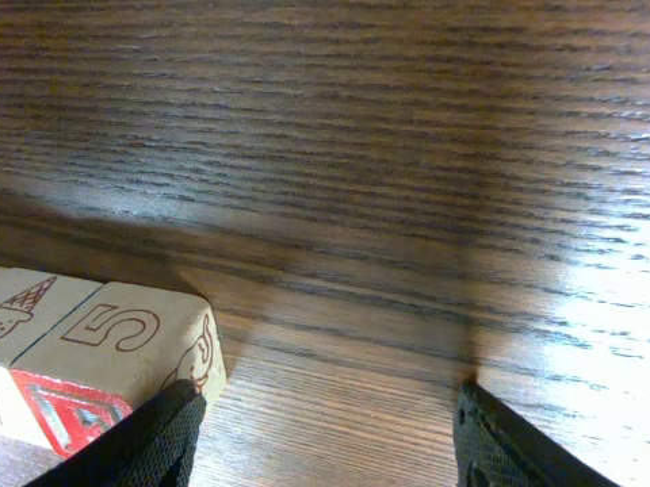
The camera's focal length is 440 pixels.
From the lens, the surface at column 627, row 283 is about 7 cm away.
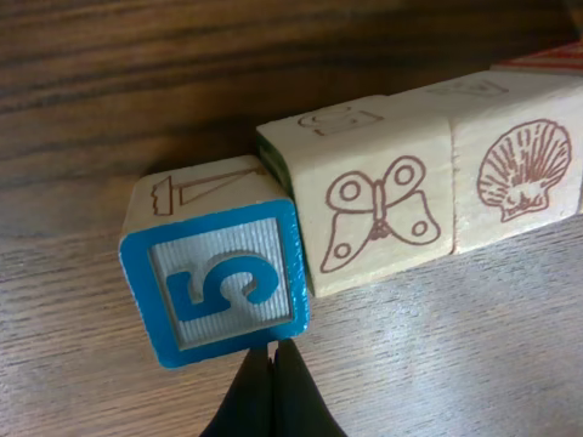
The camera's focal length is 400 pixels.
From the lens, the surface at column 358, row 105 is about 9 cm away.
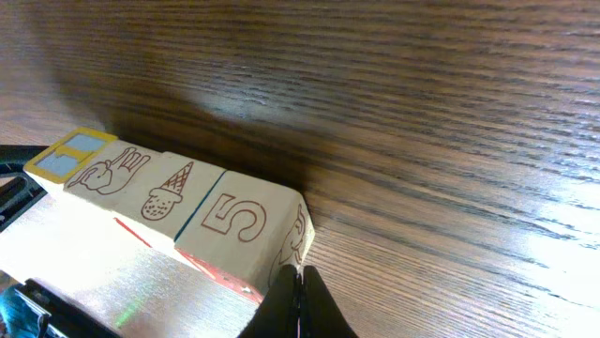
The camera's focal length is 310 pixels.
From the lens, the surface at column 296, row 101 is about 9 cm away.
